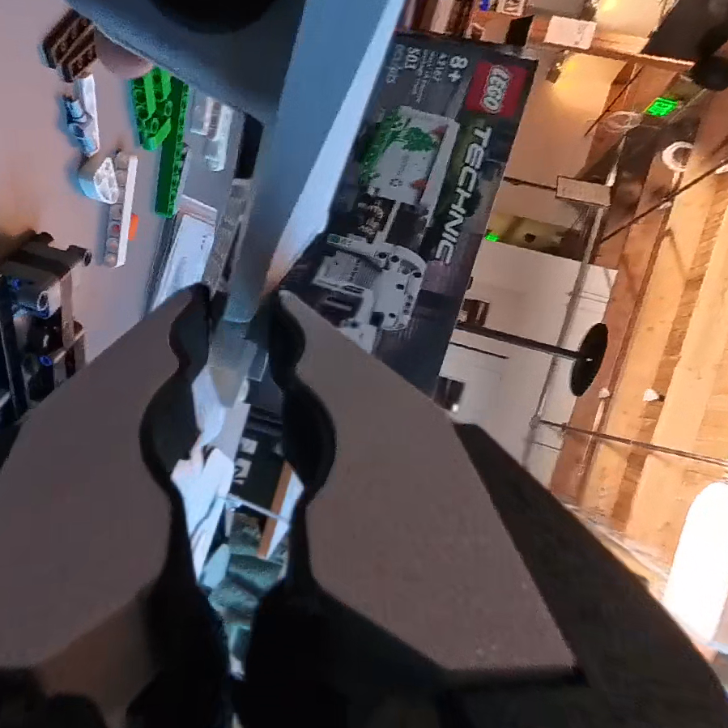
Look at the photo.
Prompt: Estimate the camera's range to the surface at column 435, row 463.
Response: About 0.091m.

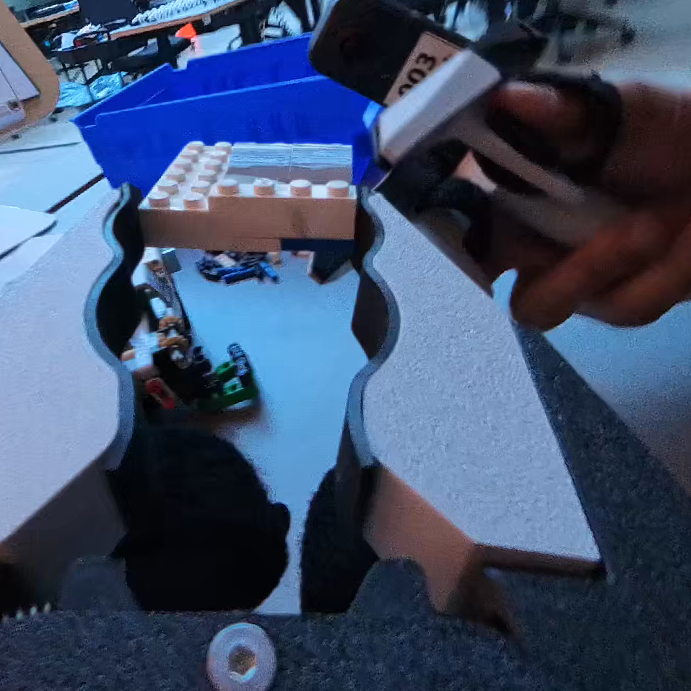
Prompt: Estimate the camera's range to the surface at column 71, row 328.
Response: About 0.087m.

